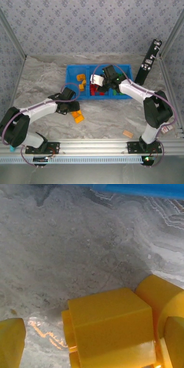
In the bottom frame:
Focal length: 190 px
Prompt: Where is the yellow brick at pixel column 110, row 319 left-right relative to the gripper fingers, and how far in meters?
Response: right 0.008 metres

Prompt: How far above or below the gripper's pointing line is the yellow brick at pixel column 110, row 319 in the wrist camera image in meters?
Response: up 0.008 metres

